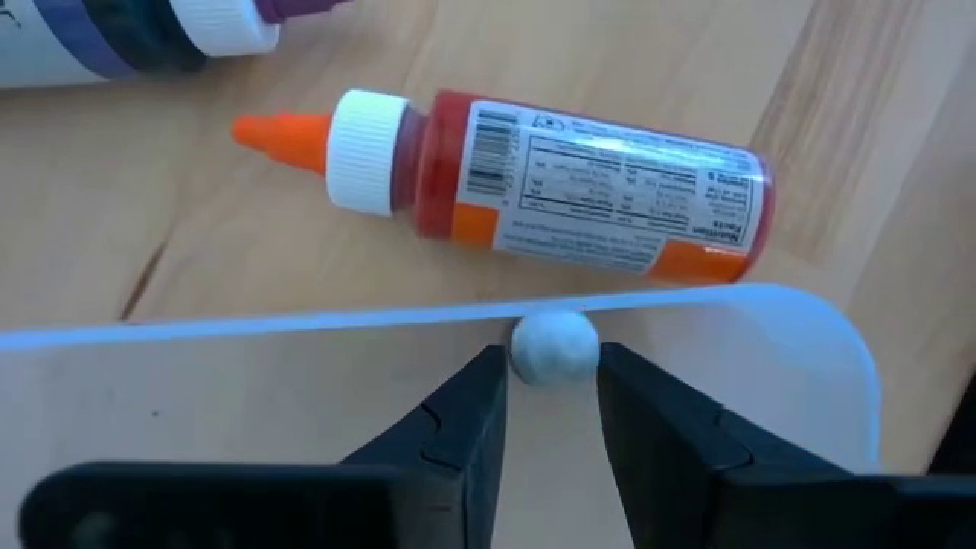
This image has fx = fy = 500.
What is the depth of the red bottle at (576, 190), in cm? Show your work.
Real size: about 12.1 cm
Edges: (236, 124), (767, 227)
Apparent size = sqrt((767 - 236)^2 + (227 - 124)^2) = 541 px
Distance = focal length * real size / apparent size = 500 * 12.1 / 541 = 11.2 cm
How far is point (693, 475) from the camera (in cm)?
6.2
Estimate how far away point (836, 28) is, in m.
0.138
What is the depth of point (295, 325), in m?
0.133
